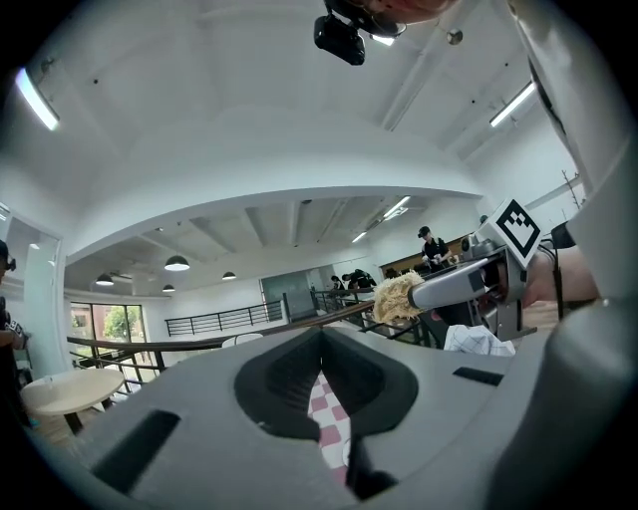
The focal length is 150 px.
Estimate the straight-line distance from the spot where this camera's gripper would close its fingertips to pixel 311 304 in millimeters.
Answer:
7349

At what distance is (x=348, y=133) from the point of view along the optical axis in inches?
70.30

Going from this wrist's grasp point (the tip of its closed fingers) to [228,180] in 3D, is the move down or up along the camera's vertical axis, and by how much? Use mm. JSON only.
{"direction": "up", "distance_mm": 764}

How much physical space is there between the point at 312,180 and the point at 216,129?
4.895 feet

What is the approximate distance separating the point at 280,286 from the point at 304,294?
3.933ft

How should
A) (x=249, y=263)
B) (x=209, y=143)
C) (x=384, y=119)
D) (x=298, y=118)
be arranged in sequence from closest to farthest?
(x=209, y=143) → (x=298, y=118) → (x=384, y=119) → (x=249, y=263)

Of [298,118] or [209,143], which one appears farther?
[298,118]

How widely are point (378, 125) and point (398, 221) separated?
185.88 inches

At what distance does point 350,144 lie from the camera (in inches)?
68.23

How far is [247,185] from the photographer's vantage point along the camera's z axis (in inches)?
50.57

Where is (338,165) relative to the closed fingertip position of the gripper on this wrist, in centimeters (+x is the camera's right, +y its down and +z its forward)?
(20.3, -106.1, 147.0)

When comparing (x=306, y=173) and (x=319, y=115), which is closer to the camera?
(x=306, y=173)

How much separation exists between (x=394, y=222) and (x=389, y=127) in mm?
4702

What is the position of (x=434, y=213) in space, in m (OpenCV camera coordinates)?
(4.041, -1.415, 4.511)

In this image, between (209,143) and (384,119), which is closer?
(209,143)

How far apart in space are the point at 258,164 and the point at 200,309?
718.1cm

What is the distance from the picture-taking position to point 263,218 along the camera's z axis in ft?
15.718

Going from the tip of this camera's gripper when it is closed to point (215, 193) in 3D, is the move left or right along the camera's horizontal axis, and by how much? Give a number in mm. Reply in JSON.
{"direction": "left", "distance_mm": 987}

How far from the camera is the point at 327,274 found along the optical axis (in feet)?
23.199

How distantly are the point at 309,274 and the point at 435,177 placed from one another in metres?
6.254

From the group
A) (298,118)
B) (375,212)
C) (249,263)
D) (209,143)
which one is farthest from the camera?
(249,263)

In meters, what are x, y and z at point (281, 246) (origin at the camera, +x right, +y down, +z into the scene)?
(-1.824, -0.330, 7.018)

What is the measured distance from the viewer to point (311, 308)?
7.014 metres

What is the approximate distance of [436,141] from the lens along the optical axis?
2.471 metres

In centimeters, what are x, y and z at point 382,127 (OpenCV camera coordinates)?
(107.2, -216.9, 204.3)

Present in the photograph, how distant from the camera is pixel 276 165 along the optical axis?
140.3 centimetres

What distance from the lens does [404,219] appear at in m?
5.736
